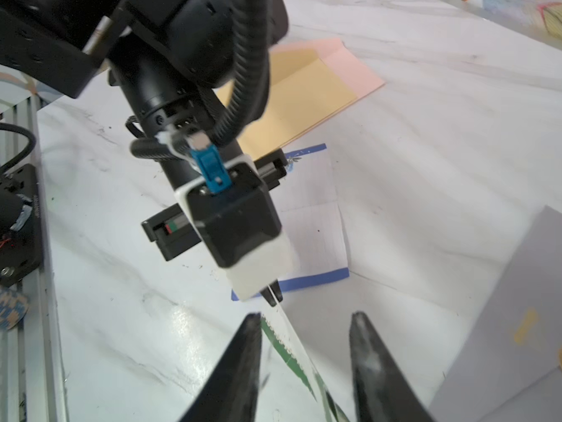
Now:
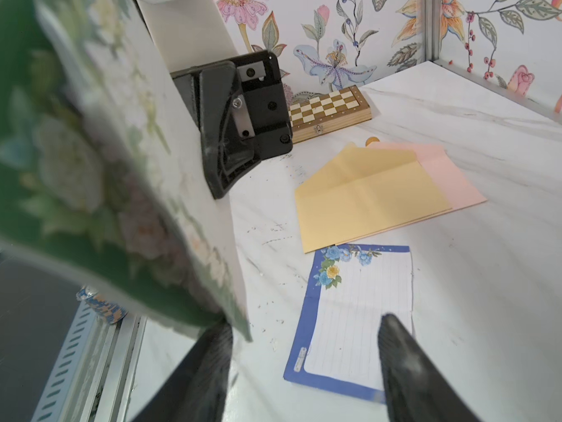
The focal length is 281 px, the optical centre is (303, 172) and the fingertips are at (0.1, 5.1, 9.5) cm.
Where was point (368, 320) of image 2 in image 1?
[300, 217]
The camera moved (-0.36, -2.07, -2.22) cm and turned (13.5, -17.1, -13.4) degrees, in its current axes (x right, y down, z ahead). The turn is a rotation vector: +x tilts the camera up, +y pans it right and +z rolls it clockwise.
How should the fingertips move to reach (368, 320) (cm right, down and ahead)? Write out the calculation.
In image 1: (300, 217)
Lens distortion: small, but non-square pixels can throw off triangulation
Depth by eye ≈ 31.9 cm
Right of the camera ≈ 7.3 cm
Down from the camera ≈ 15.7 cm
Offset = (right, down, depth) - fingertips = (7.3, 15.7, 31.9) - (0.1, 5.1, 9.5) = (7.2, 10.6, 22.4) cm
If I closed now, would that point be between the fingertips? no
